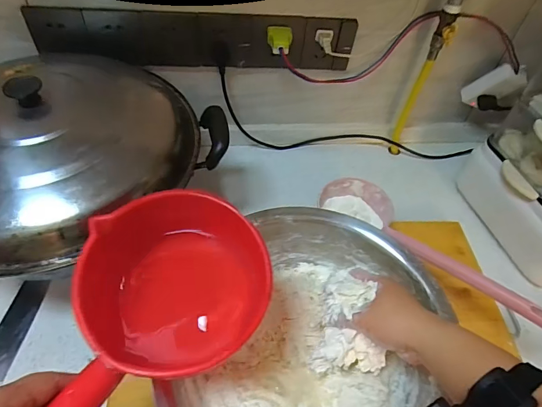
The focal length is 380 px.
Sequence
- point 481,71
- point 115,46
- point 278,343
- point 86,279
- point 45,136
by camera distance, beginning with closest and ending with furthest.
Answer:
1. point 86,279
2. point 45,136
3. point 278,343
4. point 115,46
5. point 481,71

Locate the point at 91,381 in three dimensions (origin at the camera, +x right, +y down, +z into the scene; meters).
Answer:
(-0.130, 0.129, 0.276)

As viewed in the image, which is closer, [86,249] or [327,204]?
[86,249]

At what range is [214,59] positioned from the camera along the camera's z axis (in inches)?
25.11

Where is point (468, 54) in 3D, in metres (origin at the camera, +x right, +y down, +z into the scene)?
(0.361, -0.272, 0.696)

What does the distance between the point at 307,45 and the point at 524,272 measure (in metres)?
0.537

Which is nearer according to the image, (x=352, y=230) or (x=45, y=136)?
(x=45, y=136)

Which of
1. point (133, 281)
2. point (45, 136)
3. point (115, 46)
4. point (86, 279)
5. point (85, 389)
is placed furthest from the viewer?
point (115, 46)

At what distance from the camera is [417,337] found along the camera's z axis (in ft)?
1.171

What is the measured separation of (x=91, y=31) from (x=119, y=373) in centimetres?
51.8

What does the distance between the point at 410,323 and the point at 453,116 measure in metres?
0.614

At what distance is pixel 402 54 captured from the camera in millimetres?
706

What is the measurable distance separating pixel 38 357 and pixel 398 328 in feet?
1.523

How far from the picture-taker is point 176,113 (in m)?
0.522

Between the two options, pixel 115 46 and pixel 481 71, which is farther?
pixel 481 71

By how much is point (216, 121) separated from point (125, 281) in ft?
0.804

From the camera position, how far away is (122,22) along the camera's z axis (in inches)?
23.02

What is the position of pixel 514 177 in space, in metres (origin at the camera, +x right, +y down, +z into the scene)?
(0.397, -0.042, 0.621)

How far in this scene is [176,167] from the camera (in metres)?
0.483

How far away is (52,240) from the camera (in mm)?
399

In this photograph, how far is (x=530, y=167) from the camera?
0.627 metres

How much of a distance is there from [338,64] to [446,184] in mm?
336

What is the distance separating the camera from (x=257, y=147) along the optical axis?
793mm
